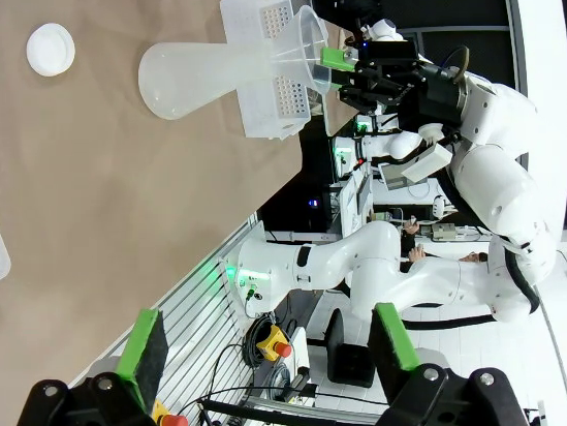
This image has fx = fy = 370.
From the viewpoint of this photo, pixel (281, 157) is 34.0 inches away.
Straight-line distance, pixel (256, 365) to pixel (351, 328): 103.9 inches.
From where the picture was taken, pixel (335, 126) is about 76.4 inches away.
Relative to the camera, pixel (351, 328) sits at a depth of 135.7 inches.
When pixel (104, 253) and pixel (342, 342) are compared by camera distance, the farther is pixel (342, 342).
